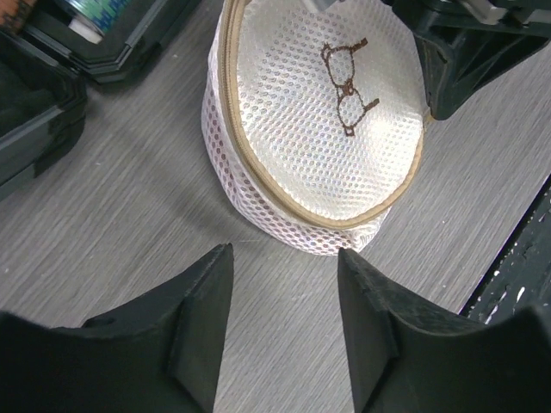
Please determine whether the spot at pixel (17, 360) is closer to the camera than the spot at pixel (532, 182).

yes

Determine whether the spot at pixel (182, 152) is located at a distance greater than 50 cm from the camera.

no

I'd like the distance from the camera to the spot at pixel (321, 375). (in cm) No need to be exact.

approximately 28 cm

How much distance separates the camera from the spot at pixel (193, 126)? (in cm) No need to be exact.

approximately 28 cm

